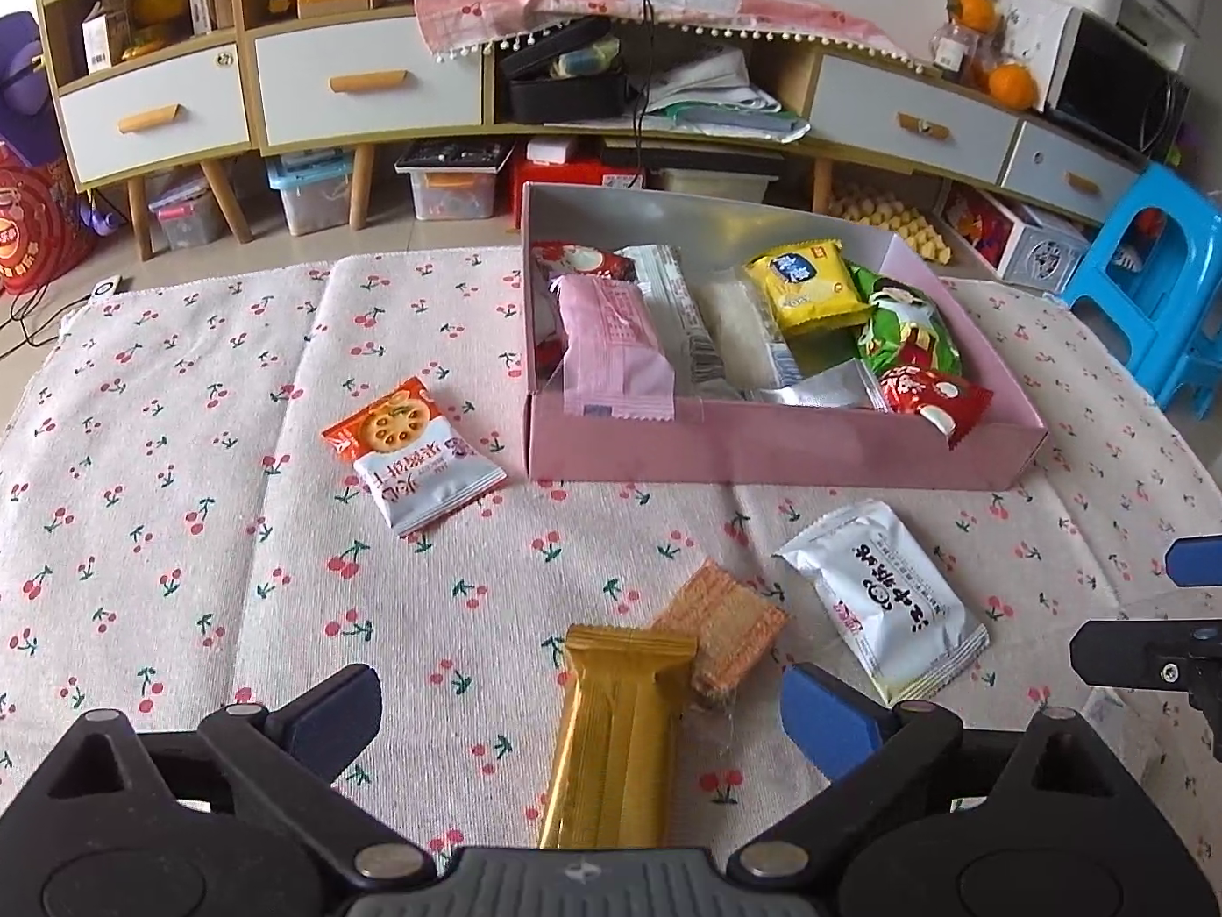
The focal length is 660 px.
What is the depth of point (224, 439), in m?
0.266
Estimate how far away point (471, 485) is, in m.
0.254
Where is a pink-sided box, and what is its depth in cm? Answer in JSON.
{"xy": [714, 442], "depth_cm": 24.9}
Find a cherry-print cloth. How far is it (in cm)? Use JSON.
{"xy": [164, 549], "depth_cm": 22.8}
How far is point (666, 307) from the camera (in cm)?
29.4
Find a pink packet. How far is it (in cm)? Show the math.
Position in the image: (617, 371)
Edge pixels: (566, 351), (658, 344)
Size in the image = √((658 - 566)² + (351 - 344)²) = 92 px
Actual size ≈ 3.4 cm
Depth = focal length × actual size / size in the image = 660 × 3.4 / 92 = 24.4 cm
